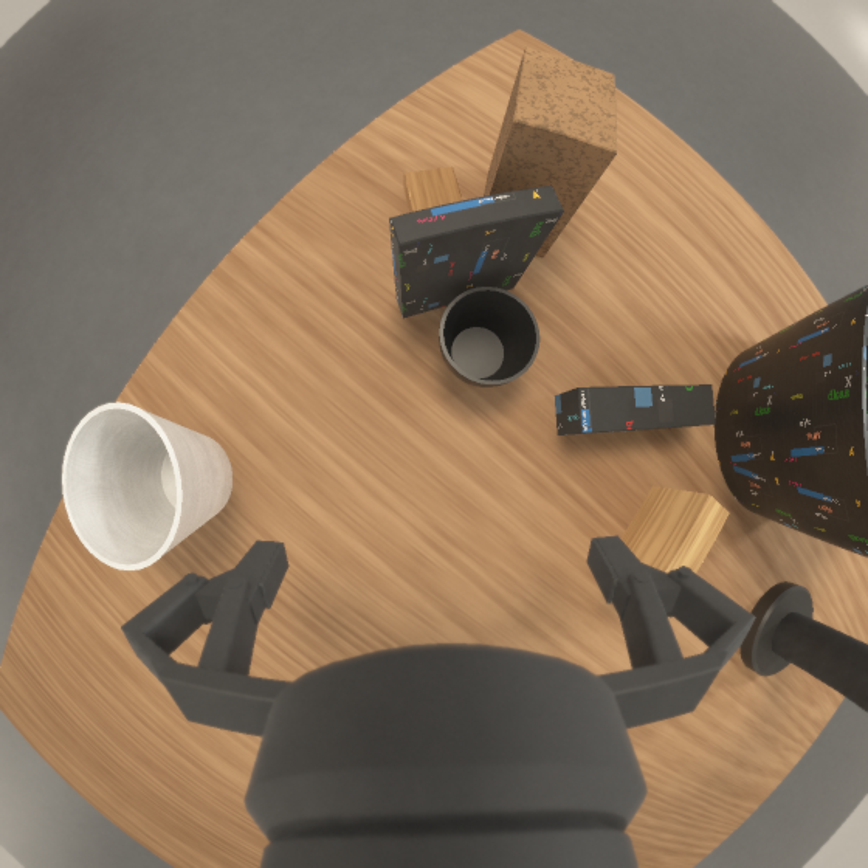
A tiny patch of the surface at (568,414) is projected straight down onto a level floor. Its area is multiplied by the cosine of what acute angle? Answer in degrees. 90
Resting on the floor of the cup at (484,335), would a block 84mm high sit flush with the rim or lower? no
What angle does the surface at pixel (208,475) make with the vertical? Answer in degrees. 8
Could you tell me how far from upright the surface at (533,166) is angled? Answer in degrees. 0
